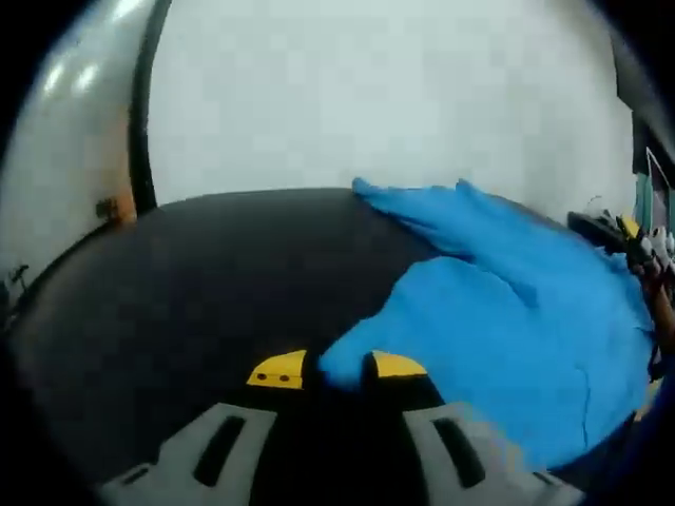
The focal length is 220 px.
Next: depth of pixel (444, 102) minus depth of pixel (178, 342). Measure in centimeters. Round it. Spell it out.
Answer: Thirty-nine centimetres.
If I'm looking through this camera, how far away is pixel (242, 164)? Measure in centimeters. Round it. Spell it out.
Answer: Fifty-three centimetres.
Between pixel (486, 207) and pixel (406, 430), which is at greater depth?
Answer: Pixel (486, 207).
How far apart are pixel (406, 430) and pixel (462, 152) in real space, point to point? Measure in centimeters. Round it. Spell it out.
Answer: Seventy-five centimetres.
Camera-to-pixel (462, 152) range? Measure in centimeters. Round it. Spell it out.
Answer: Fifty-eight centimetres.
